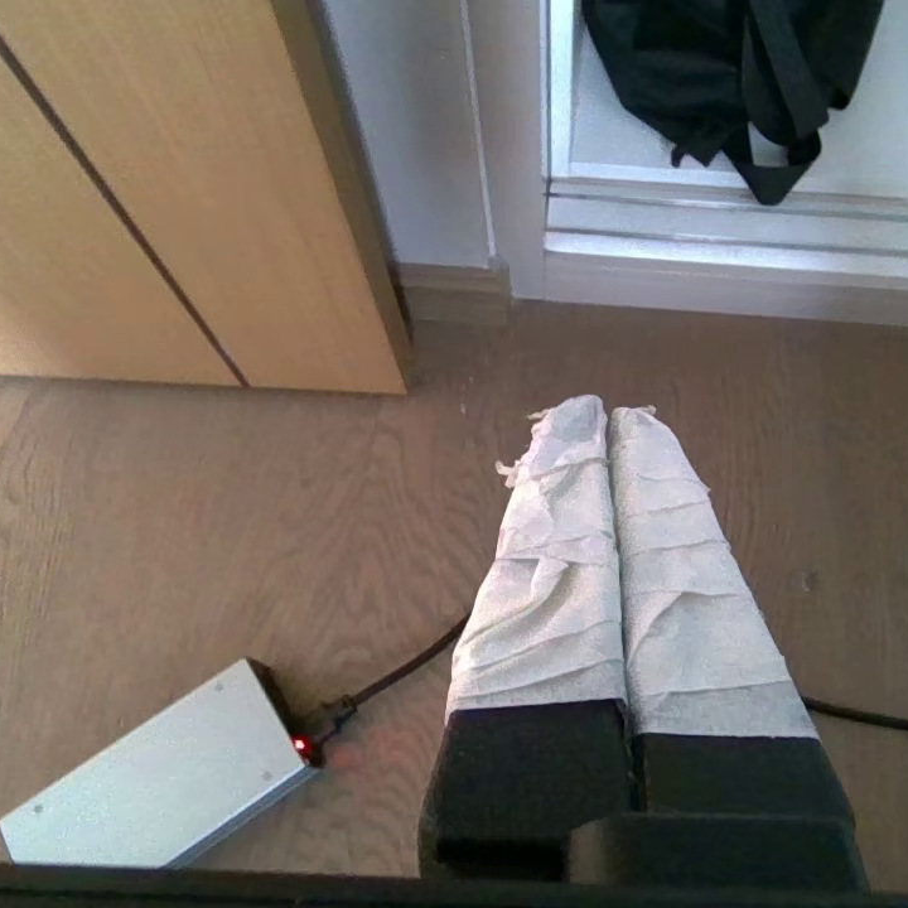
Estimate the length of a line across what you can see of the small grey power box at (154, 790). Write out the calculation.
True size ≈ 10.7 cm
Edges: (120, 739), (198, 855)
Apparent size = √((198 - 120)² + (855 - 739)²) = 140 px
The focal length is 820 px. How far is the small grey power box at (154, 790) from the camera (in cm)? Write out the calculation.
Distance = focal length × true size / apparent size = 820 × 10.7 / 140 = 62.7 cm
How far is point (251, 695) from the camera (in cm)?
63.3
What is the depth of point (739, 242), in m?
0.768
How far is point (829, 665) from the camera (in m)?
0.684
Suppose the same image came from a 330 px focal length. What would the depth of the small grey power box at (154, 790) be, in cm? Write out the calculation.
Distance = focal length × true size / apparent size = 330 × 10.7 / 140 = 25.2 cm
